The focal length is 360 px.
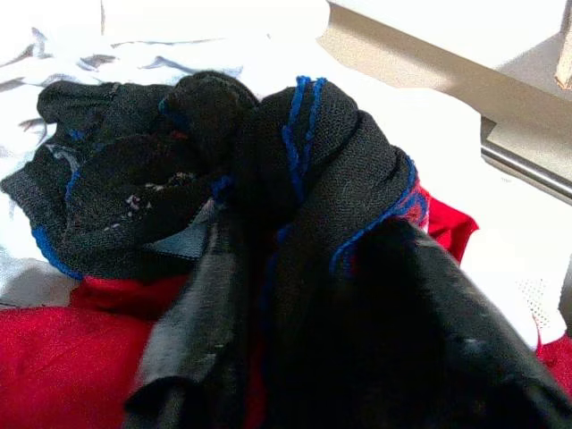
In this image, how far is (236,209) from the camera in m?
0.096

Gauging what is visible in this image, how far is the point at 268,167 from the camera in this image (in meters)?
0.088

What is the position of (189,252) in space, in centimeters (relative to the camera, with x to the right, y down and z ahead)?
(-2.6, 1.2, 9.9)

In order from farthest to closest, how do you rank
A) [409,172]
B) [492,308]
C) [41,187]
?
[41,187] > [409,172] > [492,308]

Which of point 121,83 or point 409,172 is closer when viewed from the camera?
point 409,172

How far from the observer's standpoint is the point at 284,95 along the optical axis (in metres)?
0.088

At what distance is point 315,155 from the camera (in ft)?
0.274

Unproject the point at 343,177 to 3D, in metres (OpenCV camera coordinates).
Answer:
(0.012, -0.007, 0.078)

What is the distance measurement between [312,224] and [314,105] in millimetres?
28

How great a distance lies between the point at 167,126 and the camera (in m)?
0.114

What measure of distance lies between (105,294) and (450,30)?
0.251 m

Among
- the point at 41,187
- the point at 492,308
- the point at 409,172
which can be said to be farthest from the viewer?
the point at 41,187

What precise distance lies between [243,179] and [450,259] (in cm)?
5.1

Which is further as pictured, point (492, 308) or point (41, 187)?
point (41, 187)

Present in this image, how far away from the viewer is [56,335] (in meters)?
0.083

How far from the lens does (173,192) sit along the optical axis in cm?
9.9

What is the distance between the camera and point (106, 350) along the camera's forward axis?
0.265 ft

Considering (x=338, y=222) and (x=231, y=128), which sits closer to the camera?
(x=338, y=222)

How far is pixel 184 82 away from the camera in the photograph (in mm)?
113

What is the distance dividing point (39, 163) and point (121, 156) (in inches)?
1.48

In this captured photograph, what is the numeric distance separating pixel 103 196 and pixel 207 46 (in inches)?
2.53

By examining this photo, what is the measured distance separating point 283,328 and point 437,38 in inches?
9.05

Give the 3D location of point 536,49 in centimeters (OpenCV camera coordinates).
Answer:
(15.1, -9.6, 21.8)
